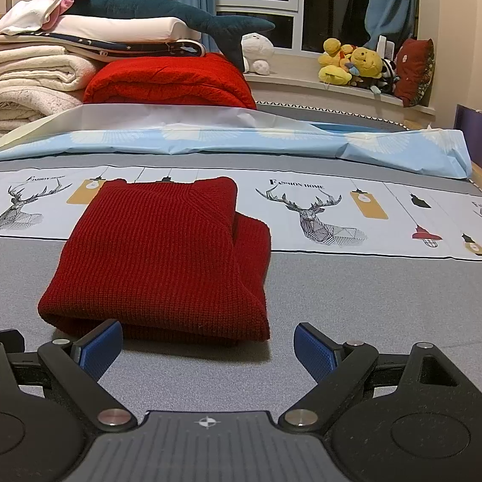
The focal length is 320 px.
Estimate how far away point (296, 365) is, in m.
0.317
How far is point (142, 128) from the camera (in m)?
0.929
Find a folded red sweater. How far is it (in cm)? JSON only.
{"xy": [165, 263], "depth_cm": 33.2}
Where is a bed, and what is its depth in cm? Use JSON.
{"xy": [401, 306], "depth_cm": 38.3}
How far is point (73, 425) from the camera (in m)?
0.052
